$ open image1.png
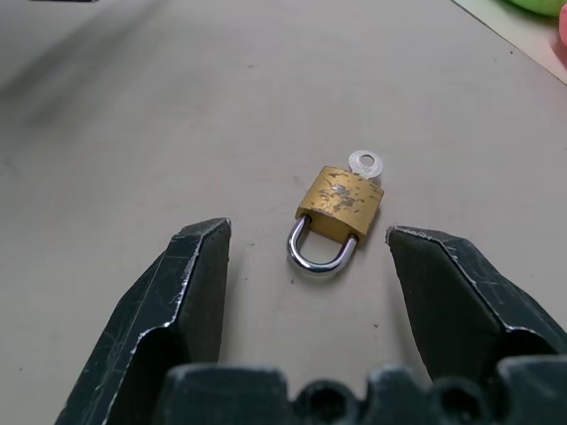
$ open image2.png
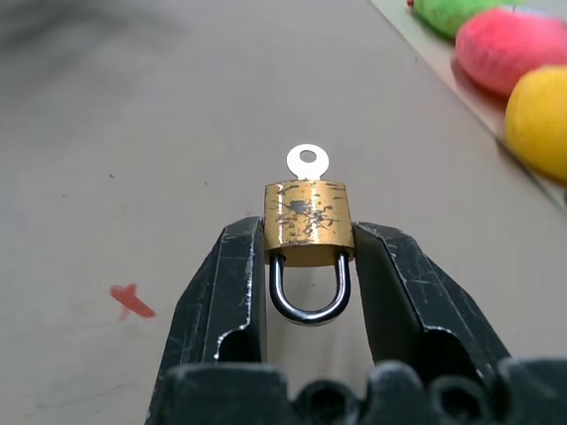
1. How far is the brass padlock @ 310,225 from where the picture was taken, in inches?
4.0 inches
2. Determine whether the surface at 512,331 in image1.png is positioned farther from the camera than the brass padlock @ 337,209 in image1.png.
no
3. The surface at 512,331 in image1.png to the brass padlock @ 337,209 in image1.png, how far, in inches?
2.7 inches
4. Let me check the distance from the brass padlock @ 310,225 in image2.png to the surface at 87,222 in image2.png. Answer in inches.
3.3 inches
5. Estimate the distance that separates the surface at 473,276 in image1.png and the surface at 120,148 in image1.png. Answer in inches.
5.1 inches
